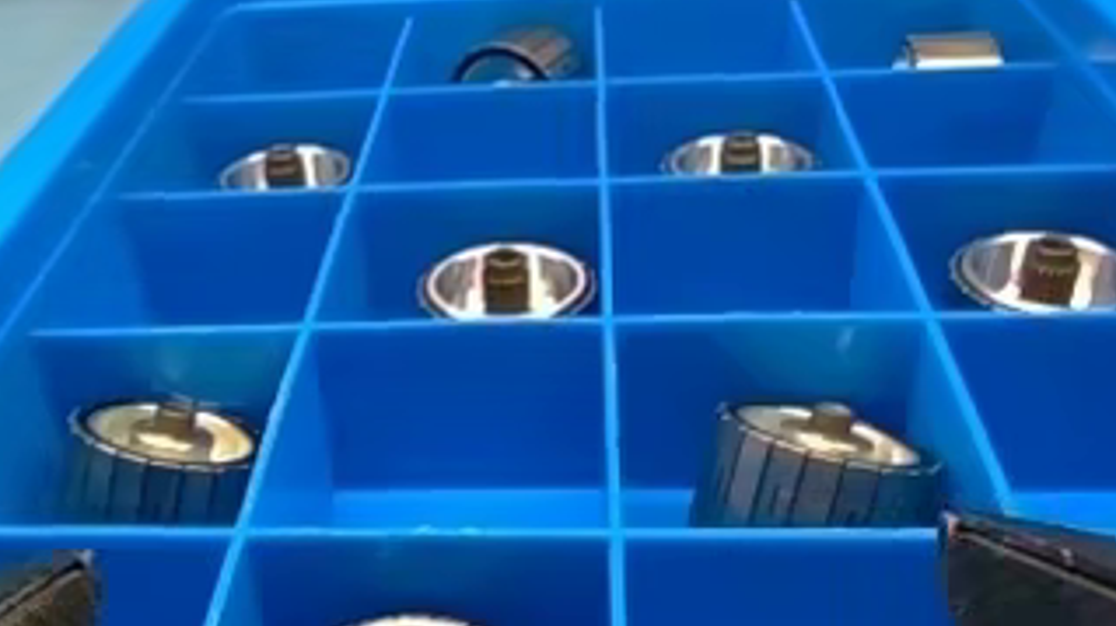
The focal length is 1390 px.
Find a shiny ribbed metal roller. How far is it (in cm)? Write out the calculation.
Location: (795, 466)
Opposite edges: (711, 465), (939, 465)
Size in the image = 939 - 711 = 228 px
Physical size ≈ 3.2 cm
Depth = focal length * physical size / size in the image = 1390 * 3.2 / 228 = 19.5 cm
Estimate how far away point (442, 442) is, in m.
0.239
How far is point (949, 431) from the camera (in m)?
0.199
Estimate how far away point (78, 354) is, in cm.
23.7
